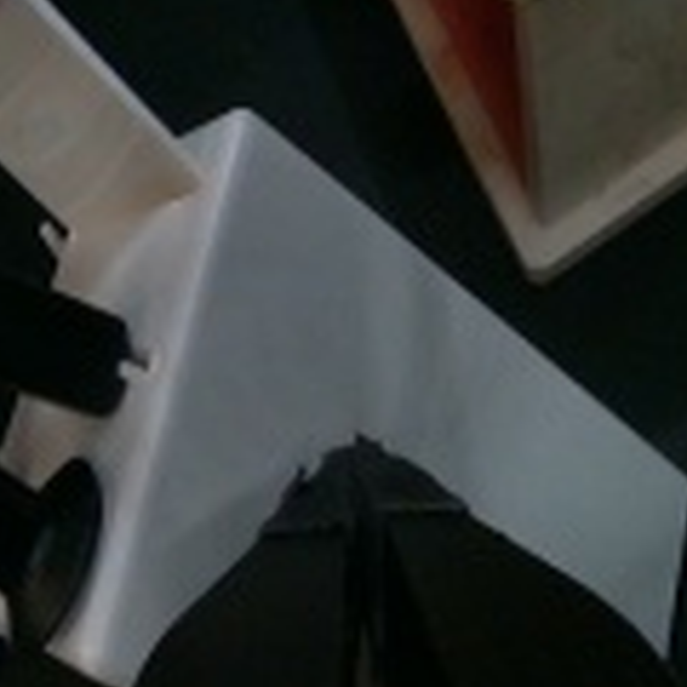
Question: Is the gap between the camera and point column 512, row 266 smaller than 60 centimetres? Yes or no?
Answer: yes

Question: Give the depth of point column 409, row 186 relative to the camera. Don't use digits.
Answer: thirty centimetres

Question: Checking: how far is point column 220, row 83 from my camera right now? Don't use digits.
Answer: thirty-three centimetres

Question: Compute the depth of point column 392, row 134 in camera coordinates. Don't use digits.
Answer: thirty centimetres

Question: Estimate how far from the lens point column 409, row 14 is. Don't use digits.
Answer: thirty centimetres

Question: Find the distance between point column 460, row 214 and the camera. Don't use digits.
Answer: twenty-nine centimetres

